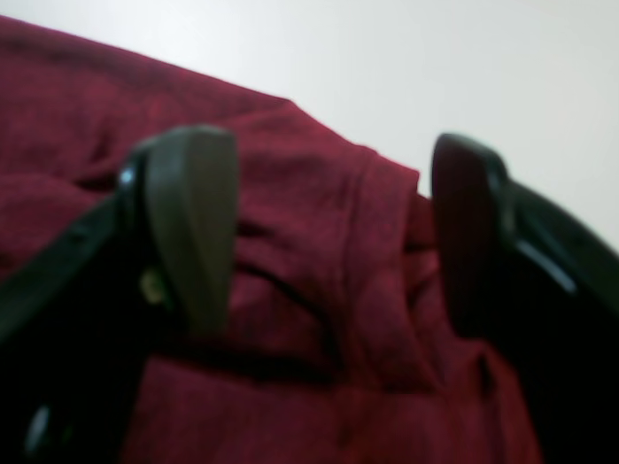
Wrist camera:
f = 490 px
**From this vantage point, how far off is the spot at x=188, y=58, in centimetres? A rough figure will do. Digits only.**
19

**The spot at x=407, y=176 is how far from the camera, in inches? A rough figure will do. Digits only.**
5

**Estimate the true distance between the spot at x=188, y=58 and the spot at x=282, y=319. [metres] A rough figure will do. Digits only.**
0.11

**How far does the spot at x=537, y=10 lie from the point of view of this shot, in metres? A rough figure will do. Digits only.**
0.19

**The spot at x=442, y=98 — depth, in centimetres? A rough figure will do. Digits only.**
18

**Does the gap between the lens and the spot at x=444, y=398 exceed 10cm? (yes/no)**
Yes

